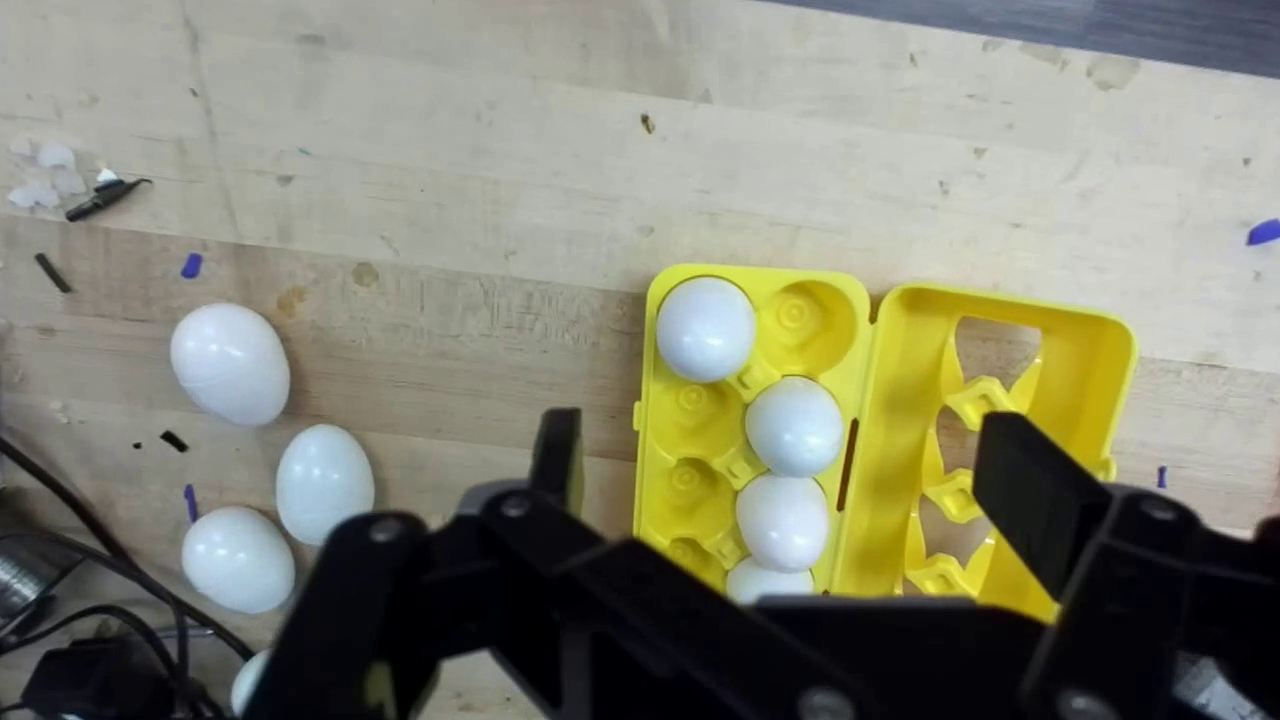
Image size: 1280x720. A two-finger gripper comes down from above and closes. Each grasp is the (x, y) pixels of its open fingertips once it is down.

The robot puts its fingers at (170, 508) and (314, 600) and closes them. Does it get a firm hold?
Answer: Yes

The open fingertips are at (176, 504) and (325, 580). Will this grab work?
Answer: Yes

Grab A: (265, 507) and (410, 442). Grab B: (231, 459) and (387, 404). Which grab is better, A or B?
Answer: A

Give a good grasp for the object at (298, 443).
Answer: [[275, 428], [388, 505]]

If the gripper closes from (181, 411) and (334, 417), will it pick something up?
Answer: No

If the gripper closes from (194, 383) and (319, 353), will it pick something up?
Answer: Yes

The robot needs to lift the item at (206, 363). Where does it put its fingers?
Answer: [[159, 356], [331, 338]]

